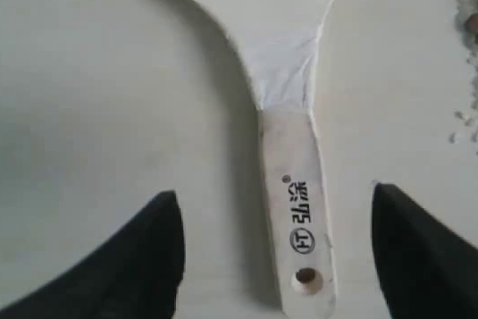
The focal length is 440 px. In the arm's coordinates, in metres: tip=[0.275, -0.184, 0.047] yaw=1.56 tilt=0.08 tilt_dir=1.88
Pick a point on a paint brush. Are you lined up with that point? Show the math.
Paint brush: pixel (288, 87)
Where the gripper would land: (266, 140)
Error right in the picture: about 0.009 m
Error up in the picture: about 0.020 m
Picture right, in the arm's axes = (cos(yaw), sin(yaw)) = (cos(1.56), sin(1.56)) = (0.011, 1.000)
Picture up, in the arm's axes = (-sin(yaw), cos(yaw)) = (-1.000, 0.011)
Move = error right * picture right + error up * picture up = 0.009 * (0.011, 1.000) + 0.020 * (-1.000, 0.011) = (-0.020, 0.009) m
New position = tip + move = (0.275, -0.184) + (-0.020, 0.009) = (0.255, -0.175) m
Length of the move = sqrt((-0.020)^2 + 0.009^2) = 0.022 m
Lined up (within 0.02 m)? 0.022 >= 0.02, so no
